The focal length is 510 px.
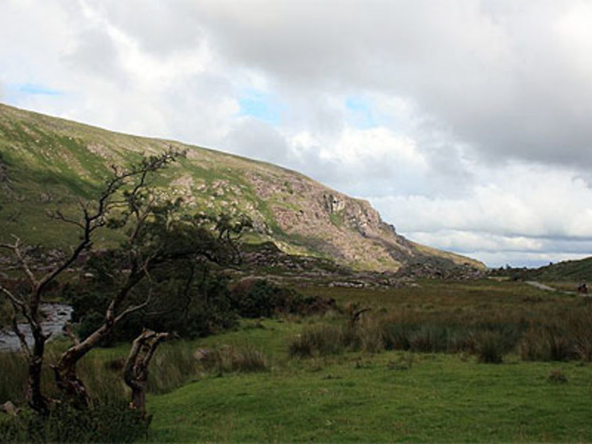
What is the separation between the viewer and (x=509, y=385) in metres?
12.9

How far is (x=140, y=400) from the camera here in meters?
10.6

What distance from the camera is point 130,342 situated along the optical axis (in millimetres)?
24611

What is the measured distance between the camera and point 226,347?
1921 cm

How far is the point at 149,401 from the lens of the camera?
1367 centimetres

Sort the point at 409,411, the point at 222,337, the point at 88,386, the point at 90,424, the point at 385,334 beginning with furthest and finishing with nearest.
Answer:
the point at 222,337 > the point at 385,334 > the point at 88,386 > the point at 409,411 > the point at 90,424

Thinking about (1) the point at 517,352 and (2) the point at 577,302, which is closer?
(1) the point at 517,352

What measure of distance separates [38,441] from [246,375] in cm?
818

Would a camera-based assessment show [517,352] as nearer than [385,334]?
Yes

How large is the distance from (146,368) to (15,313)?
2958 millimetres

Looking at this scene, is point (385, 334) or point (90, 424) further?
point (385, 334)

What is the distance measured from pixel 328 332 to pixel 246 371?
16.9 feet

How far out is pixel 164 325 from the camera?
26220 millimetres

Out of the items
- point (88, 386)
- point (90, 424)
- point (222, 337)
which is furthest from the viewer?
point (222, 337)

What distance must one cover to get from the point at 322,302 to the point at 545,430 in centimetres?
2797

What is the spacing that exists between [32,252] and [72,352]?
409 cm

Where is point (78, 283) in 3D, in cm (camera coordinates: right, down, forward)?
(-2086, 589, 4923)

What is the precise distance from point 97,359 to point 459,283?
218 ft

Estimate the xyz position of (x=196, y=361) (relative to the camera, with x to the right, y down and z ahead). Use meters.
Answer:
(-3.42, 4.83, 17.61)

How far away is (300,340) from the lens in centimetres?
2042

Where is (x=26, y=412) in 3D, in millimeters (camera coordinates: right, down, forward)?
(-5533, 3919, 10554)

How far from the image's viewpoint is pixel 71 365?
33.8 feet

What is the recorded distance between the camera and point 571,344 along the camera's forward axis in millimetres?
16889
